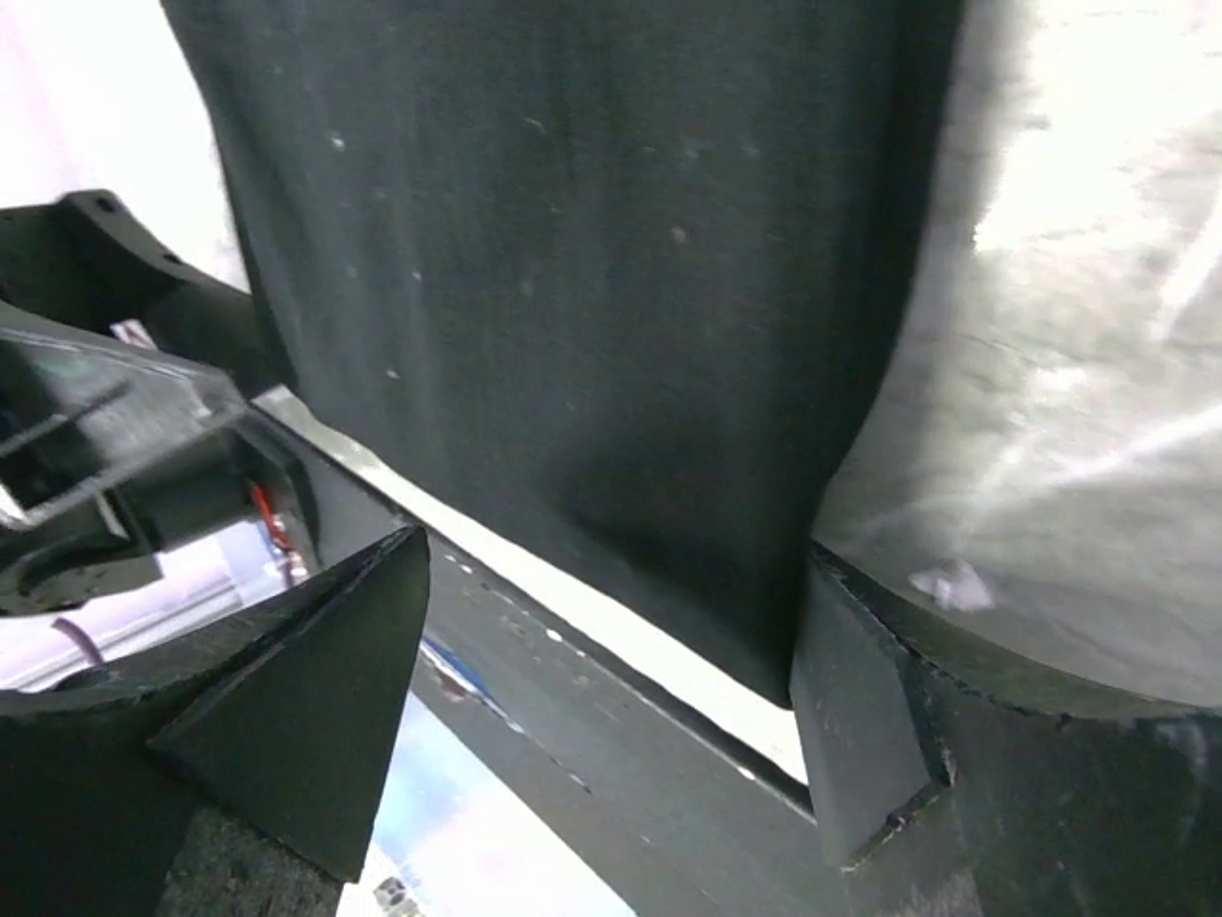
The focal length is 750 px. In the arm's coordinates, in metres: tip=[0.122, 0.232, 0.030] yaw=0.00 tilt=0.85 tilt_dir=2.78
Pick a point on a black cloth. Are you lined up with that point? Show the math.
Black cloth: pixel (579, 249)
Going straight down, the gripper lands at: (643, 521)
Offset right in the image ~ -0.017 m
Offset up in the image ~ 0.054 m
Image right, in the arm's axes = (cos(yaw), sin(yaw)) = (cos(0.00), sin(0.00)) = (1.000, 0.000)
Image up, in the arm's axes = (-sin(yaw), cos(yaw)) = (0.000, 1.000)
Move = offset right * image right + offset up * image up = -0.017 * (1.000, 0.000) + 0.054 * (0.000, 1.000) = (-0.017, 0.054) m
Target = tip + move = (0.122, 0.232) + (-0.017, 0.054) = (0.105, 0.286) m
Distance to move = sqrt((-0.017)**2 + 0.054**2) = 0.057 m
Lined up (within 0.02 m)? 0.057 >= 0.02, so no
